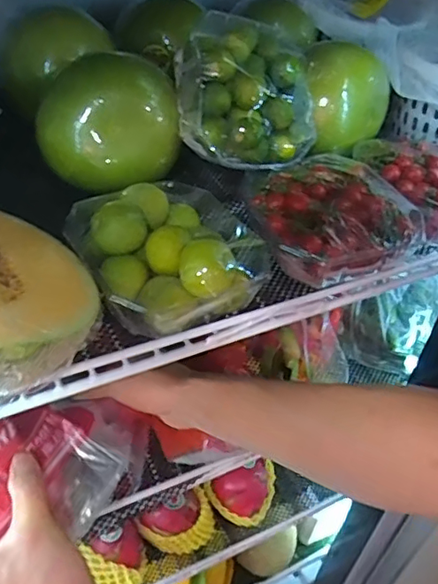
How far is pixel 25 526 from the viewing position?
1.290 ft

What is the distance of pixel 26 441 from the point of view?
17.05 inches

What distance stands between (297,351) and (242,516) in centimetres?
28.9

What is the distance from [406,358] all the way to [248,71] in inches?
15.11

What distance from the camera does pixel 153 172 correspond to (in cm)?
51.3

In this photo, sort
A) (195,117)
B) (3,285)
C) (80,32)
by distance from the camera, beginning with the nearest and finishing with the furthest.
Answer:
1. (3,285)
2. (195,117)
3. (80,32)

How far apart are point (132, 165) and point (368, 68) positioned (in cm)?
29.5

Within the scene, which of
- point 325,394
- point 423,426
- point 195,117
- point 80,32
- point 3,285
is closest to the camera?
point 3,285

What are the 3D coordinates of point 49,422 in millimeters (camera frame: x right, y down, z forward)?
(-135, 103, 450)

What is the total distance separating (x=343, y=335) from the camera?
0.69 metres

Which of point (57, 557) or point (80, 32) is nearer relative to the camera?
point (57, 557)

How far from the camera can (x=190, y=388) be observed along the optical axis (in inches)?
18.37

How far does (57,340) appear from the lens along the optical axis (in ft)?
1.05

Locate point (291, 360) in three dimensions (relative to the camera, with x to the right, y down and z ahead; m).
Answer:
(0.080, 0.074, 0.615)

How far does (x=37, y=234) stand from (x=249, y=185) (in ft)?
0.68

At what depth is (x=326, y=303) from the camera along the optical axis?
18.43 inches

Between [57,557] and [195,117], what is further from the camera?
[195,117]

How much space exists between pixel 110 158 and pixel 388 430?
33.1cm

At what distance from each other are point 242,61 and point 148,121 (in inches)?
4.15

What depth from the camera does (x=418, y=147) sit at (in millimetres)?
572

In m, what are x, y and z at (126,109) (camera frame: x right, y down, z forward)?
(-0.086, -0.169, 0.493)

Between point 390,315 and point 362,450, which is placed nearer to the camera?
point 362,450

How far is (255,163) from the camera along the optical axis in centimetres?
52.1
